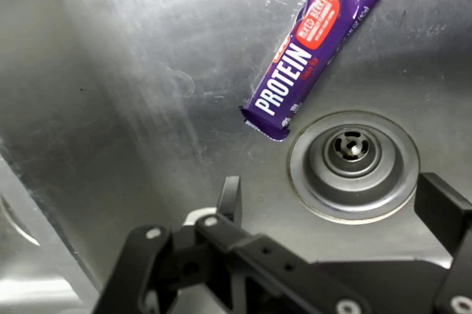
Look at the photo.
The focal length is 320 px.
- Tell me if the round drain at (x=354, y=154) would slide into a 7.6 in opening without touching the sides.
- Yes
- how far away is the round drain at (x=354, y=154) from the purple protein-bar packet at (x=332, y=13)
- 5.6 in
